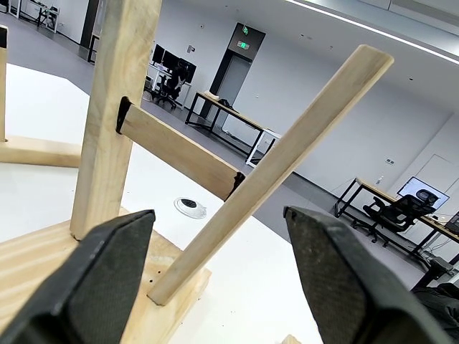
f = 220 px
Lengthwise, the crossbar located at (180, 150) comes in at around 9.9 cm.
A grasp on the crossbar located at (180, 150) requires a jaw opening of about 2.6 cm.
The 3D distance between the crossbar located at (180, 150) and the standing legs located at (118, 108) comes to 5.9 cm.
